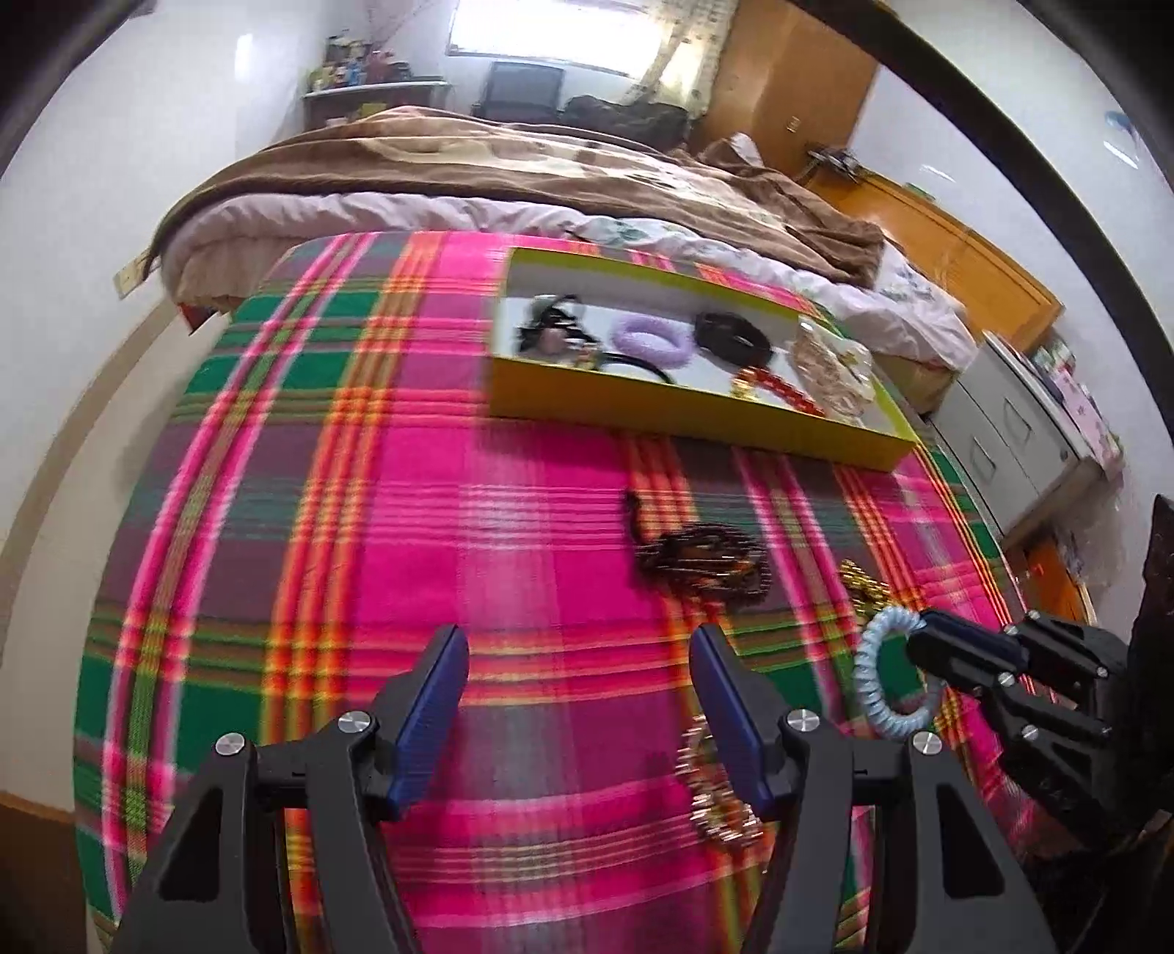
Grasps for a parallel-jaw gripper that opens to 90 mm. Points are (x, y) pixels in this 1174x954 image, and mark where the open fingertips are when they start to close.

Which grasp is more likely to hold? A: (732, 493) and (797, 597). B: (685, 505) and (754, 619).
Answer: B

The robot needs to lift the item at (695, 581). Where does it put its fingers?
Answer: [[679, 606], [701, 511]]

